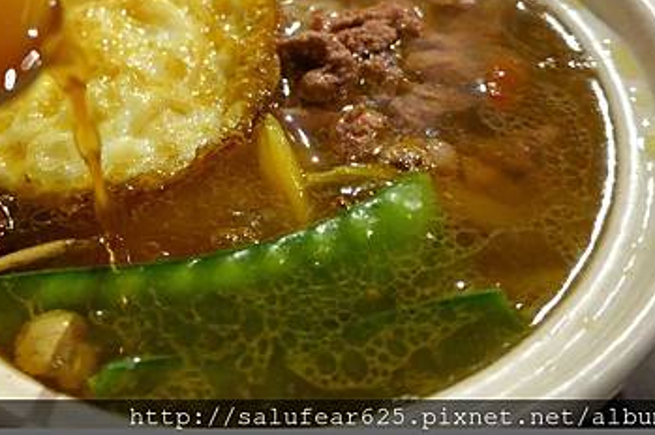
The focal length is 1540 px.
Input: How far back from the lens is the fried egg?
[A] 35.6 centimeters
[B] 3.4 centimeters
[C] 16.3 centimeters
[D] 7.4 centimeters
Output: A
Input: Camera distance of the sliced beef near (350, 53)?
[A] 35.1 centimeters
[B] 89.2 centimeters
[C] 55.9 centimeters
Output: A
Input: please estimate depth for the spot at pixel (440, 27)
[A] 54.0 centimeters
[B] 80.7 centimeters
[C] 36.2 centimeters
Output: C
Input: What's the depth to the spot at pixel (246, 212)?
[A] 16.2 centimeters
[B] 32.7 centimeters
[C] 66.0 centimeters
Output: B
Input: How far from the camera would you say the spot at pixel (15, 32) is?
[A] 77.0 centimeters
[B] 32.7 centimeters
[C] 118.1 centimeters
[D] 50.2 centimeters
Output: B
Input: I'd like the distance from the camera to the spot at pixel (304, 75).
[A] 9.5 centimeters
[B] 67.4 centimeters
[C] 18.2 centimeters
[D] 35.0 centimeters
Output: D
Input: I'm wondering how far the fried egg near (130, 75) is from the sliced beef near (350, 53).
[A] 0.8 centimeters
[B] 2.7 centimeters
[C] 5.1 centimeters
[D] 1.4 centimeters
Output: C
